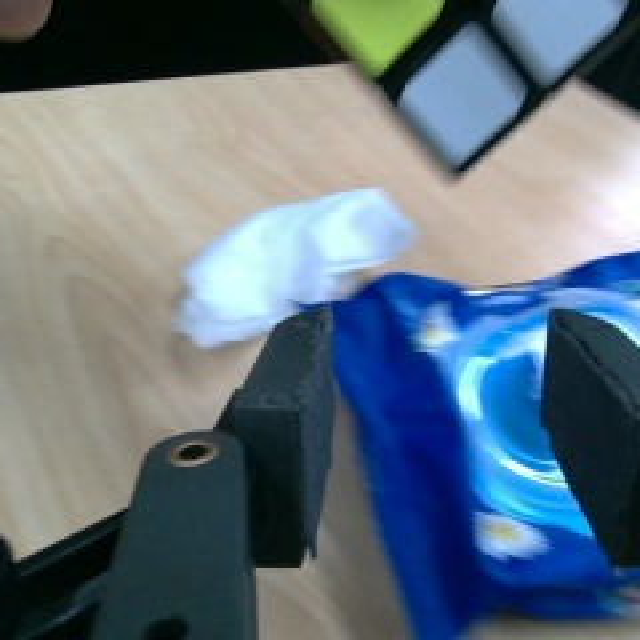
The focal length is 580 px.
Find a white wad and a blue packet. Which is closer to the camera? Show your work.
White wad: at (289, 262), depth ≈ 23.6 cm
Blue packet: at (510, 422), depth ≈ 19.8 cm
Depths: 19.8 < 23.6
Answer: blue packet
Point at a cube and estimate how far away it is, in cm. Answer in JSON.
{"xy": [470, 52], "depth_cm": 11.6}
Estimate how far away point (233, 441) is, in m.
0.072
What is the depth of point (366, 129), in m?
0.389
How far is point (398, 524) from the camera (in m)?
0.156
